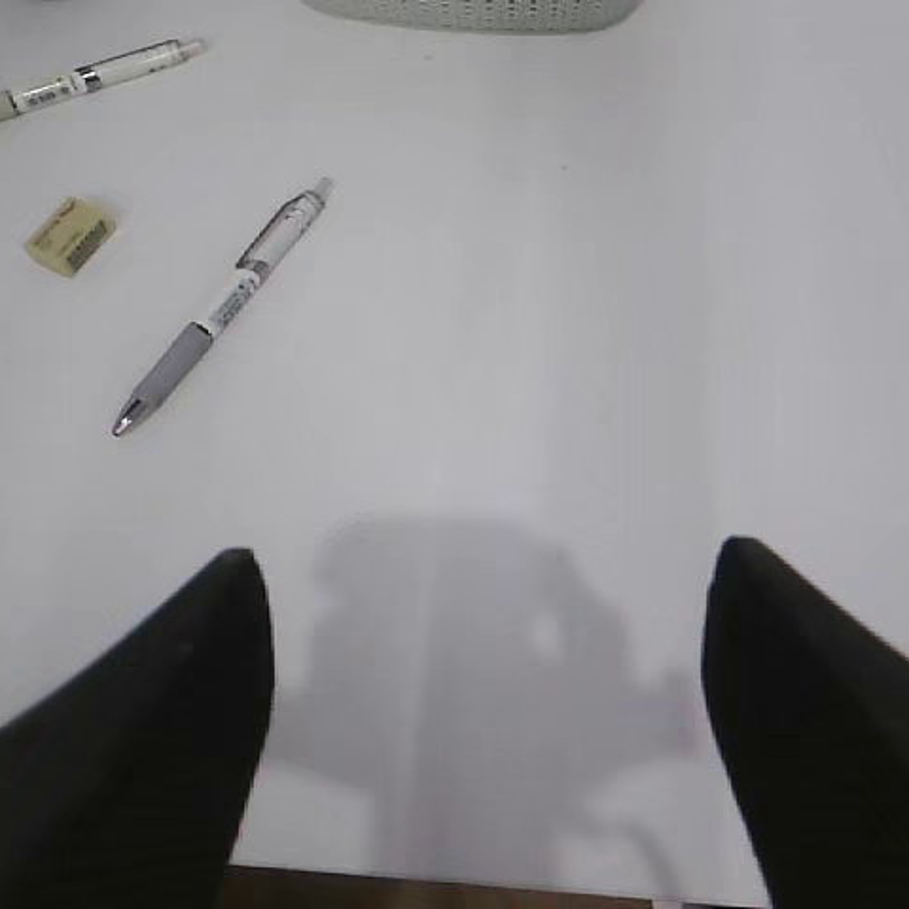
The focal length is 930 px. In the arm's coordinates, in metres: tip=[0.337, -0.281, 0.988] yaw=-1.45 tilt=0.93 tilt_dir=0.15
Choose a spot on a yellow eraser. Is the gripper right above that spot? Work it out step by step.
Yellow eraser: pixel (76, 228)
Where the gripper would land: (507, 805)
Gap right in the image ≈ -0.181 m
Gap up in the image ≈ 0.233 m
Image right, in the arm's axes = (cos(yaw), sin(yaw)) = (cos(-1.45), sin(-1.45)) = (0.121, -0.993)
Image up, in the arm's axes = (-sin(yaw), cos(yaw)) = (0.993, 0.121)
Move = gap right * image right + gap up * image up = -0.181 * (0.121, -0.993) + 0.233 * (0.993, 0.121) = (0.209, 0.208) m
New position = tip + move = (0.337, -0.281) + (0.209, 0.208) = (0.546, -0.073) m
Distance to move = sqrt(0.209^2 + 0.208^2) = 0.295 m
Lined up (within 0.02 m)? 0.295 >= 0.02, so no
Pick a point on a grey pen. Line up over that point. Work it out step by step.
Grey pen: pixel (296, 216)
Where the gripper would land: (507, 805)
Gap right in the image ≈ -0.089 m
Gap up in the image ≈ 0.240 m
Image right, in the arm's axes = (cos(yaw), sin(yaw)) = (cos(-1.45), sin(-1.45)) = (0.121, -0.993)
Image up, in the arm's axes = (-sin(yaw), cos(yaw)) = (0.993, 0.121)
Move = gap right * image right + gap up * image up = -0.089 * (0.121, -0.993) + 0.240 * (0.993, 0.121) = (0.228, 0.117) m
New position = tip + move = (0.337, -0.281) + (0.228, 0.117) = (0.565, -0.164) m
Distance to move = sqrt(0.228^2 + 0.117^2) = 0.256 m
Lined up to begin with (within 0.02 m)? 0.256 >= 0.02, so no
